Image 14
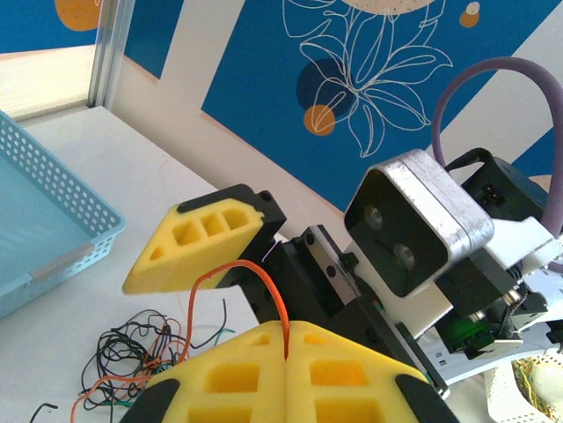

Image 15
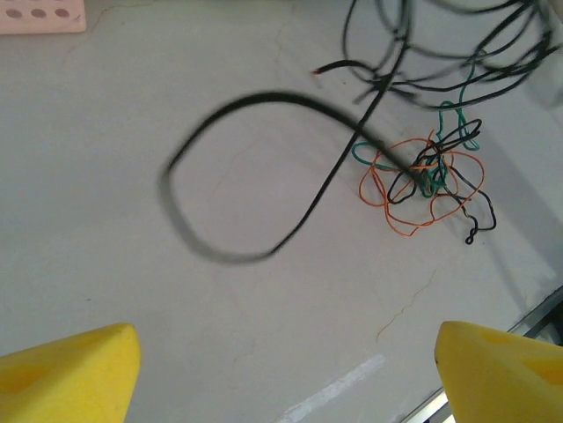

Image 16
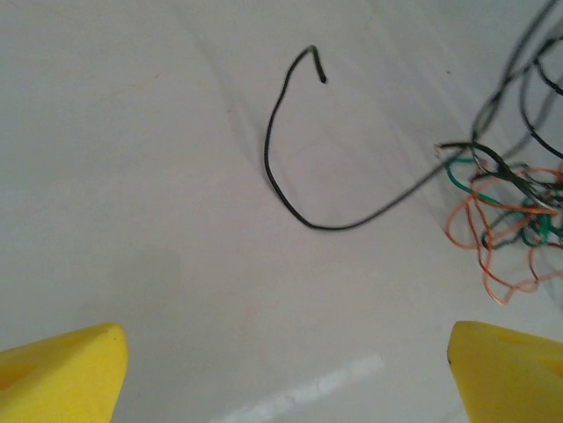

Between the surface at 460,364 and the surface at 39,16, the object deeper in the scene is the surface at 39,16.
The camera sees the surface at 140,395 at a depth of 15.9 cm.
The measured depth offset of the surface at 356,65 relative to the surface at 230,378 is 6.2 cm.
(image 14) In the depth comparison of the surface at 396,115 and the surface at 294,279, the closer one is the surface at 294,279.
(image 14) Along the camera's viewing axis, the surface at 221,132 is 74.9 cm out.
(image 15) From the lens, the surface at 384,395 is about 27.4 cm away.
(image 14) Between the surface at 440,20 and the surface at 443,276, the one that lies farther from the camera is the surface at 440,20.
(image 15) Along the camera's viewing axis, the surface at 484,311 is 33.6 cm out.
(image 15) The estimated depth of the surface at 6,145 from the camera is 23.4 cm.
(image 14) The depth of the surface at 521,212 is 16.8 cm.
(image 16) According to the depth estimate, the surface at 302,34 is 22.5 cm from the camera.
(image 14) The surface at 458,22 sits 51.8 cm from the camera.
